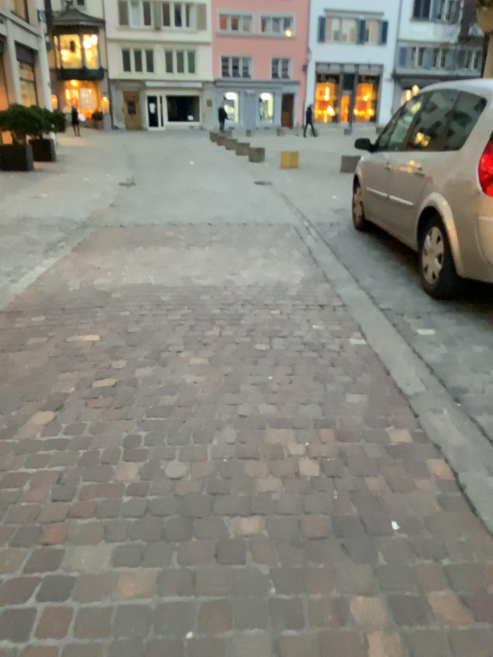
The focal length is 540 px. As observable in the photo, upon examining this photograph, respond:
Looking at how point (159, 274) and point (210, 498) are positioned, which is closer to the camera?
point (210, 498)

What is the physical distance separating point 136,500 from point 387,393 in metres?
1.43

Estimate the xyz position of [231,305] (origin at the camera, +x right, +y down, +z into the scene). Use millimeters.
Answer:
(-105, -116, 3938)

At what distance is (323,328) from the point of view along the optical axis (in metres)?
3.54

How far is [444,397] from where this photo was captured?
8.97 feet

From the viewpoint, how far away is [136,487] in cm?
201

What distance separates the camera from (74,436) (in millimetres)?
2352

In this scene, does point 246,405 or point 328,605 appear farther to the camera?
point 246,405

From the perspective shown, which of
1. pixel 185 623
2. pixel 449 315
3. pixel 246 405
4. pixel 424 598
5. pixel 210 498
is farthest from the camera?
pixel 449 315

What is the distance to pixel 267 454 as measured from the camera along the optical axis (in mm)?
2221

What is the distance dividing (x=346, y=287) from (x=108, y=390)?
232cm

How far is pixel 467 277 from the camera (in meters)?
3.76

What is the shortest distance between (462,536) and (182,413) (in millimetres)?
1278

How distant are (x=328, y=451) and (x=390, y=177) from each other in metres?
3.23

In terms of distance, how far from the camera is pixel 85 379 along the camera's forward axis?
2.87 metres

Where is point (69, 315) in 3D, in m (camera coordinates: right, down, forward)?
(-1.25, -0.04, 3.82)

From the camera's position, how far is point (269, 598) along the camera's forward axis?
61.1 inches

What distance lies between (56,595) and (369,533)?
1.00m

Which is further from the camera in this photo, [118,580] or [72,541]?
[72,541]

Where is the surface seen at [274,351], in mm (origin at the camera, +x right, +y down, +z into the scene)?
(173, 180, 3195)

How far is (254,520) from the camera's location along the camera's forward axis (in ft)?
6.06

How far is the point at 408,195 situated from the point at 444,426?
2.57m

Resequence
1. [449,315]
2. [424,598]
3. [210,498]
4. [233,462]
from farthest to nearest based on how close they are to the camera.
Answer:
[449,315] > [233,462] > [210,498] > [424,598]
